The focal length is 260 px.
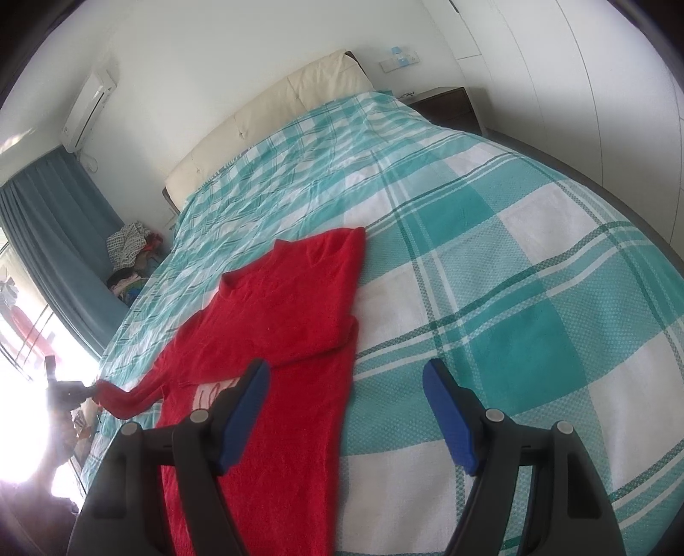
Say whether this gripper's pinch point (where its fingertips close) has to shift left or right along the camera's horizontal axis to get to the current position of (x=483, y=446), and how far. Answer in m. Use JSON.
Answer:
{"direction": "right", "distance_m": 0.041}

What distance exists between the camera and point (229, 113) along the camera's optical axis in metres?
1.372

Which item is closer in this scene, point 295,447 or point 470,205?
point 295,447

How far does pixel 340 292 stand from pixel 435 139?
14.51 inches

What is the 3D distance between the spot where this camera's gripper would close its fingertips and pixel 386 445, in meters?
0.074

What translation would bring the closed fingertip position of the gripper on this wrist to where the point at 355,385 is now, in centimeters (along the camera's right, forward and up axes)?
(0.7, 7.5, -3.7)

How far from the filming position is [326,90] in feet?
3.913

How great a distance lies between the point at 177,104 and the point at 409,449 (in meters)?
2.274

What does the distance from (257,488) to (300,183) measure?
784 millimetres

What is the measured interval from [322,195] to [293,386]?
430mm

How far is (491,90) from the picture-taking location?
1017 millimetres

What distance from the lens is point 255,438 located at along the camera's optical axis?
0.203 metres

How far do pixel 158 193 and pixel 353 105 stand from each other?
1.792 m

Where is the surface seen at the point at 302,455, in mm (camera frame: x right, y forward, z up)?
(-33, 172, -123)

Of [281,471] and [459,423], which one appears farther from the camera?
[281,471]

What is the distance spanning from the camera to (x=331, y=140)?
3.425ft

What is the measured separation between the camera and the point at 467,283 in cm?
21.2

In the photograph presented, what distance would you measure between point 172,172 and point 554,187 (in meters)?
2.200

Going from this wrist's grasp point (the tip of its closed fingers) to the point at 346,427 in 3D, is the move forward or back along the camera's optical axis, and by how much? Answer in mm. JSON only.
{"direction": "forward", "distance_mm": 49}

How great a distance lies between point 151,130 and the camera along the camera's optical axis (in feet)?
4.454

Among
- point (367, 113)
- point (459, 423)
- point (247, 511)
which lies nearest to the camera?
point (459, 423)

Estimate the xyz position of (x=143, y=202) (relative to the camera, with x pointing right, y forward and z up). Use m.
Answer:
(-1.855, 1.787, 0.842)

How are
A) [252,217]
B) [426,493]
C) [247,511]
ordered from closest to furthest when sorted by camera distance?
[426,493] < [247,511] < [252,217]

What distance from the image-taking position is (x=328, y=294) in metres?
0.290

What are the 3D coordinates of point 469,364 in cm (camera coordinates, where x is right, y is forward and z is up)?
(8.7, 16.6, -4.9)

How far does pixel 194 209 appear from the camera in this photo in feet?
4.858

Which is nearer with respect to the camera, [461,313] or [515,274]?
[515,274]
